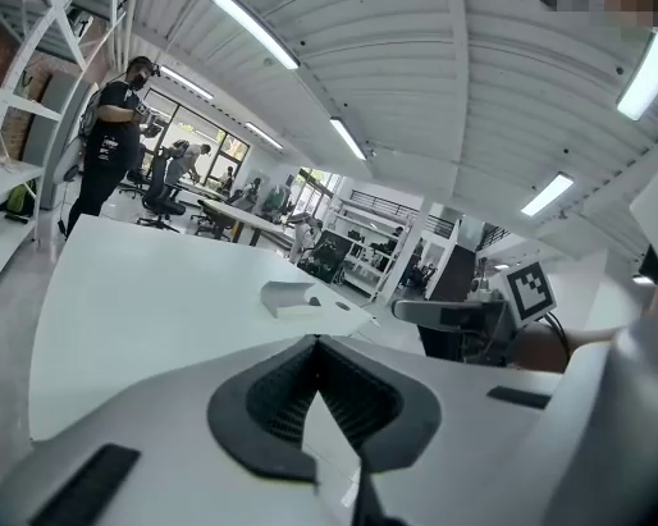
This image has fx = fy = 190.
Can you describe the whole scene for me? This is a wide, tilted view of a bright, open workspace, seen from just behind a pair of black gripper fingers. A mostly empty white table sits in front, and a person dressed in black stands on the left. Farther back are more people, desks, chairs, white shelving and large windows under a ribbed white ceiling with long lights.
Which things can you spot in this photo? There are black gripper fingers, a white table with a small light-coloured object on it, people, office chairs, desks, white shelves, windows, ceiling lights and a square black-and-white marker.
How far apart are the point near 286,296 and pixel 288,175 in real space, point to point? In meters, please. about 5.23 metres
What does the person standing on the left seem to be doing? Holding a device in their hands
